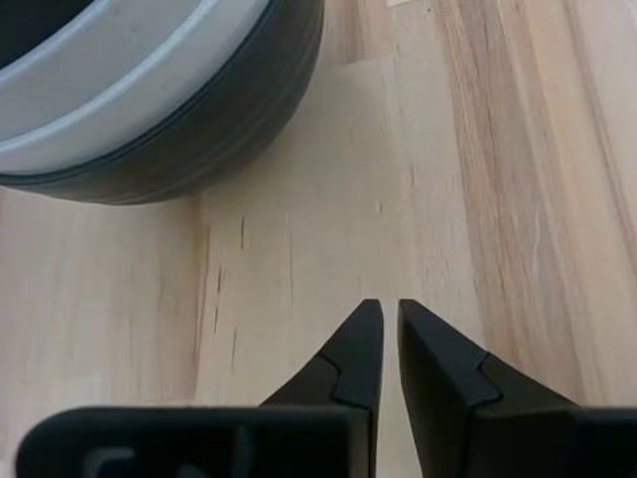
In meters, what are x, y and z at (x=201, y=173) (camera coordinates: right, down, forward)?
(-0.034, -0.019, 0.130)

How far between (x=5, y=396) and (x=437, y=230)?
20.7 cm

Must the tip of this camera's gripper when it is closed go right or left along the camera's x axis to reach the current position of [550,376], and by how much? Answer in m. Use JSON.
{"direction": "right", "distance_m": 0.055}

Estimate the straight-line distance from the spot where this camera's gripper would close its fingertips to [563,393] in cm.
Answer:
6.8

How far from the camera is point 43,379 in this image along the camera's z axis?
20.2 centimetres

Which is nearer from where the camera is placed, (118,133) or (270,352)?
(118,133)

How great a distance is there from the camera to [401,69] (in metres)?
0.185

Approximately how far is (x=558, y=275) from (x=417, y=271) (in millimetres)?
48

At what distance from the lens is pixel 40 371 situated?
20.4cm

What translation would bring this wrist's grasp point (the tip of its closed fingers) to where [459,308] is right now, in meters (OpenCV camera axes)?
(0.030, 0.005, 0.040)

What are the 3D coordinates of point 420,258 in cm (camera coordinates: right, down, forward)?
(3.8, 0.7, 15.8)

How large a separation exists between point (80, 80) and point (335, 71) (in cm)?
12.5

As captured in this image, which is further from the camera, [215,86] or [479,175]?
[479,175]

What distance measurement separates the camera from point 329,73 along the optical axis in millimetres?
197

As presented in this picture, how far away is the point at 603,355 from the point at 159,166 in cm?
14.4

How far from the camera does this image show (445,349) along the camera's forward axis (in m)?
0.075

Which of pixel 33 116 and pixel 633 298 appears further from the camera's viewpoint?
pixel 633 298

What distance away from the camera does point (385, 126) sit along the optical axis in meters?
0.179

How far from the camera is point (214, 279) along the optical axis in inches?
7.34

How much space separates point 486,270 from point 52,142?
0.133 metres

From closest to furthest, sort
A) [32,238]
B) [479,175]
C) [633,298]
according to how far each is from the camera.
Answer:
1. [633,298]
2. [479,175]
3. [32,238]

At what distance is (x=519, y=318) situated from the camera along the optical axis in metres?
0.140

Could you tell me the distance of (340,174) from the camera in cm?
18.0

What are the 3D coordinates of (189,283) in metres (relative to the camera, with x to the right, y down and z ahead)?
(-0.055, 0.019, 0.190)

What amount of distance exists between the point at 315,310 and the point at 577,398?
94 millimetres

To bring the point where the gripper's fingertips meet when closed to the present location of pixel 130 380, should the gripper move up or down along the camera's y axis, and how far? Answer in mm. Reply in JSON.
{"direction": "down", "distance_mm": 40}

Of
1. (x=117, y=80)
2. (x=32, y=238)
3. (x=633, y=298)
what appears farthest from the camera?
(x=32, y=238)
